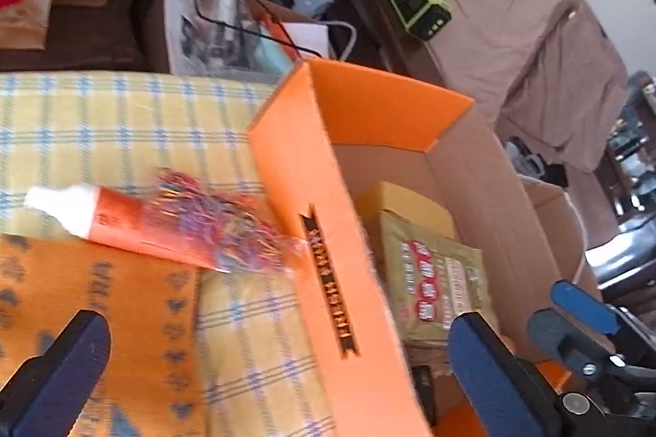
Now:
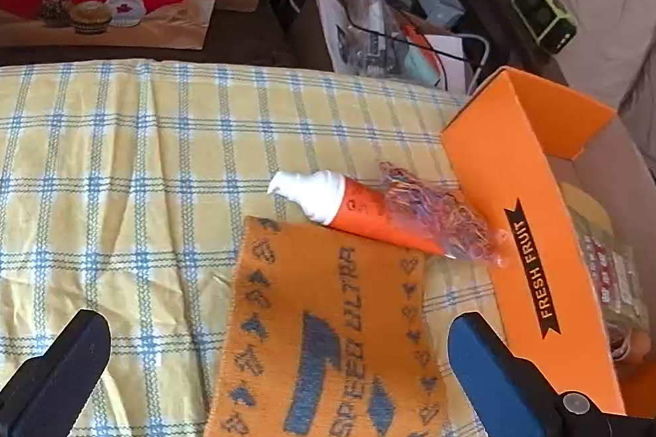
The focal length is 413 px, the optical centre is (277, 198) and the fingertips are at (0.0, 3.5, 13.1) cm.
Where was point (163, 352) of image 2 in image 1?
out of view
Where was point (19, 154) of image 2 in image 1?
out of view
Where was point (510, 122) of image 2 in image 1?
[304, 120]
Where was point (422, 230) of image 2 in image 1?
[186, 243]
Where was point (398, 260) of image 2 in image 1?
[165, 275]
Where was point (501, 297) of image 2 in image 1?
[304, 310]
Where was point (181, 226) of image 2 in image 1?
out of view
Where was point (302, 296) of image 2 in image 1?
[44, 314]
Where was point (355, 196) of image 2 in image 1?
[107, 210]
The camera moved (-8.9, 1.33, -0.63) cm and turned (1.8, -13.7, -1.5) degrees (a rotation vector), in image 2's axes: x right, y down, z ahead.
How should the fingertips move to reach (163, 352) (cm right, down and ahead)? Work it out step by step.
In image 1: out of view, so can't triangulate
Depth ≈ 19.7 cm
Right of the camera ≈ -5.9 cm
Down from the camera ≈ 8.0 cm
Offset = (right, down, depth) - fingertips = (-5.9, 8.0, 19.7) - (0.0, 3.5, 13.1) = (-5.9, 4.5, 6.6) cm
Between the fingers? no
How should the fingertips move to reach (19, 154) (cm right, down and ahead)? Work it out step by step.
In image 1: out of view, so can't triangulate
Depth ≈ 21.9 cm
Right of the camera ≈ -16.0 cm
Down from the camera ≈ -2.7 cm
Offset = (right, down, depth) - fingertips = (-16.0, -2.7, 21.9) - (0.0, 3.5, 13.1) = (-16.0, -6.2, 8.8) cm
Between the fingers? no
